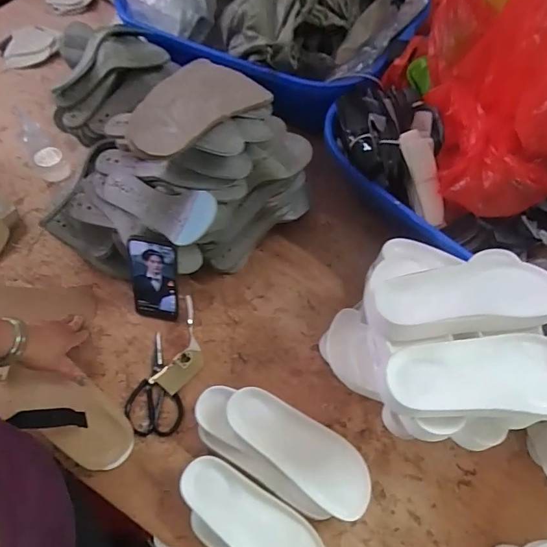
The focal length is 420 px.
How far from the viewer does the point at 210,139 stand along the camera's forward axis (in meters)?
0.586

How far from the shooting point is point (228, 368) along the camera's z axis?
71.5 centimetres

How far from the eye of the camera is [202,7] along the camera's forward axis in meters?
0.922

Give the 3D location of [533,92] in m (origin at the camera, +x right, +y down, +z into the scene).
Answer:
(0.343, -0.236, 0.574)

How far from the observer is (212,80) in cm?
63.2

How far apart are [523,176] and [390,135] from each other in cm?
21.3

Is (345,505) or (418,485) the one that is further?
(418,485)

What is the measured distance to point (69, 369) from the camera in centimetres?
64.0

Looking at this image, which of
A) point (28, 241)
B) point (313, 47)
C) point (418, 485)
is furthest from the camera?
point (313, 47)

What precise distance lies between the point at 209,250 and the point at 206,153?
0.620 ft

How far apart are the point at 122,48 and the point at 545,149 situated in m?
0.736

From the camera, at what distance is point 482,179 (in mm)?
641

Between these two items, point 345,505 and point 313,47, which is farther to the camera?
point 313,47

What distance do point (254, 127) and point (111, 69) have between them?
1.167 ft

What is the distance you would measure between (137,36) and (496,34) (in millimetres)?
665

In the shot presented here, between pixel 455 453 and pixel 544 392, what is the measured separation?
0.264 metres

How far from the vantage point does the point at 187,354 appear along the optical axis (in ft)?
2.260

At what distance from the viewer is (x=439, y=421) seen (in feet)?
1.514

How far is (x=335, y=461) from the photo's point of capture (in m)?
0.566

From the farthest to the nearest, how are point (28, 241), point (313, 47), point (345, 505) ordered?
point (313, 47) → point (28, 241) → point (345, 505)

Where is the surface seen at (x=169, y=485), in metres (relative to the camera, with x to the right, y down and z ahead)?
(-0.158, 0.325, 0.612)

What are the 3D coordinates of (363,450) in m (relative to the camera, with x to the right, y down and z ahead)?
(0.147, 0.290, 0.660)

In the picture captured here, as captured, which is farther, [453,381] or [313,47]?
[313,47]
